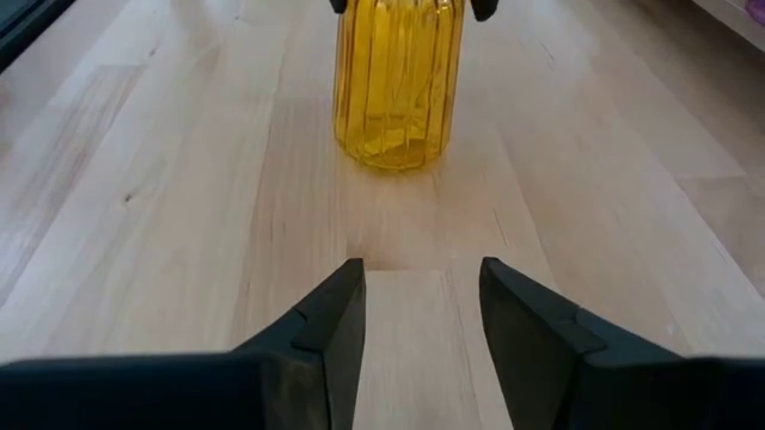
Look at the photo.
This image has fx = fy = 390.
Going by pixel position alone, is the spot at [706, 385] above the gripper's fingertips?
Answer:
no
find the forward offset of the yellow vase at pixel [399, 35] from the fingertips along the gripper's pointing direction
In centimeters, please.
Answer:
roughly 9.3 centimeters
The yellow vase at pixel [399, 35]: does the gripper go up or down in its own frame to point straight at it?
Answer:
up
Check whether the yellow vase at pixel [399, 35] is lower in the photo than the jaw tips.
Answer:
no
